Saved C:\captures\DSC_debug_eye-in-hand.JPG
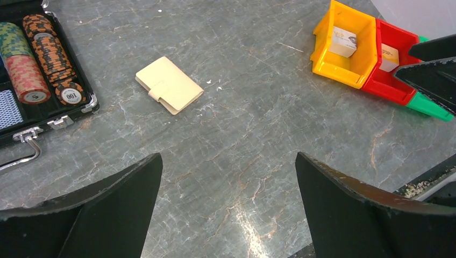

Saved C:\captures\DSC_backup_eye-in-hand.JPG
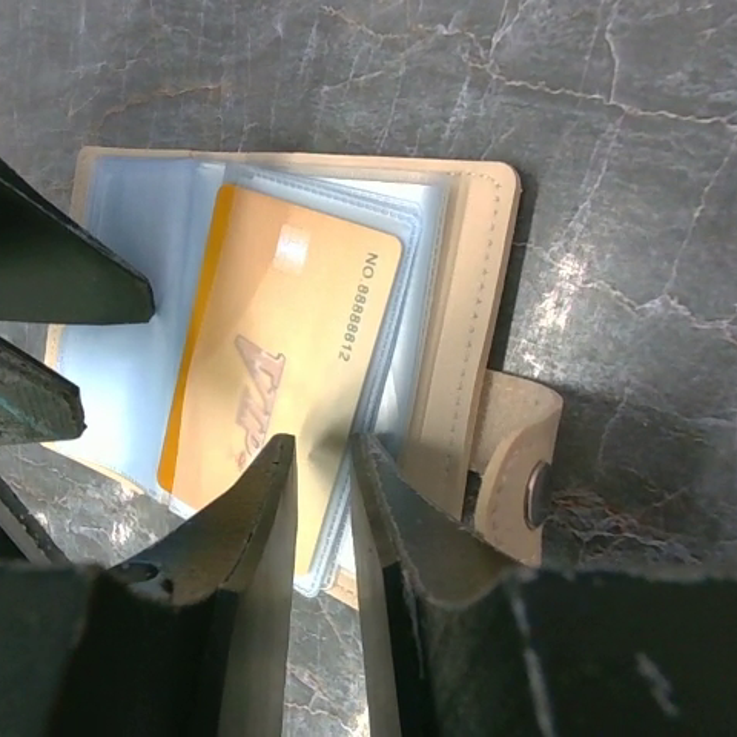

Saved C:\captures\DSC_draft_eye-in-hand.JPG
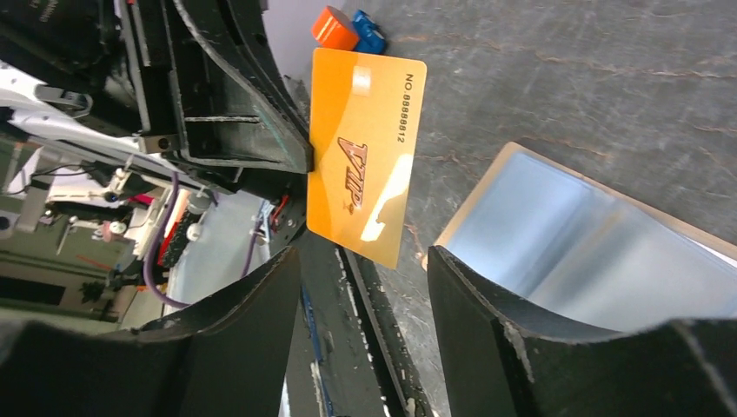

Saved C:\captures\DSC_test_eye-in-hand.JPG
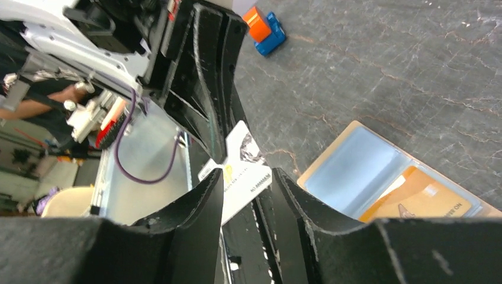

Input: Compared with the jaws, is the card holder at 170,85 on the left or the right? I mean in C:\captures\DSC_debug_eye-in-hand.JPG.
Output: Left
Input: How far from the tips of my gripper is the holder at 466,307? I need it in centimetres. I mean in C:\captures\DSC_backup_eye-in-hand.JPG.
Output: 4.4 cm
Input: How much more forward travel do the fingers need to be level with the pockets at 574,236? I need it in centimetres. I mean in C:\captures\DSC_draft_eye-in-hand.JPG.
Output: 2.9 cm
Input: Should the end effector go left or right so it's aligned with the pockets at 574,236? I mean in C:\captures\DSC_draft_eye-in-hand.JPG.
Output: Right
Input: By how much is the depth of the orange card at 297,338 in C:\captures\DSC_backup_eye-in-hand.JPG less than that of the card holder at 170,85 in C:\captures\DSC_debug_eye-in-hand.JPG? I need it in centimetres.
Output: 26.5 cm
